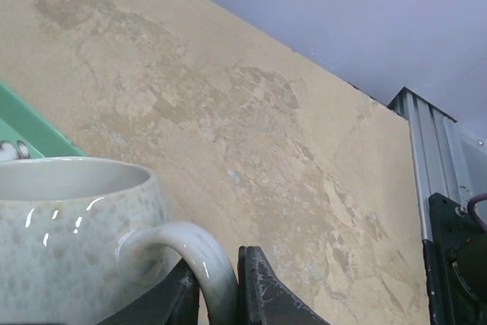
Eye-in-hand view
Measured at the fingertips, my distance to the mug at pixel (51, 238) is 6.0 cm.
